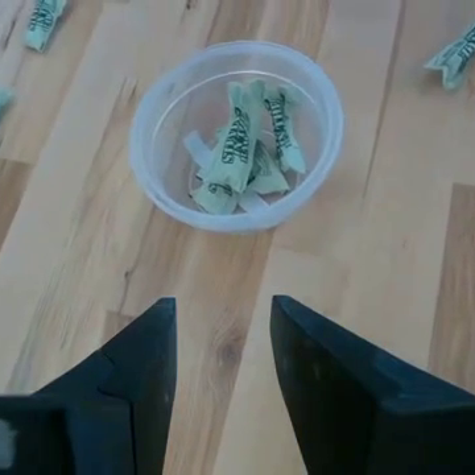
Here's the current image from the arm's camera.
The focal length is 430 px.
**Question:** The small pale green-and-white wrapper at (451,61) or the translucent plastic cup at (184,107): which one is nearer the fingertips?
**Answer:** translucent plastic cup

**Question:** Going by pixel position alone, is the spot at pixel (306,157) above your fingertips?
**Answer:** yes

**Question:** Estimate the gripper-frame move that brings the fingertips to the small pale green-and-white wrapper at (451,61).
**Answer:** right 13.7 cm; up 7.0 cm; forward 16.3 cm

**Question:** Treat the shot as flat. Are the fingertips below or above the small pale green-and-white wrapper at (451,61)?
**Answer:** below

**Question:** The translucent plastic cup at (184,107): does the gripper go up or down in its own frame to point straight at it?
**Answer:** up

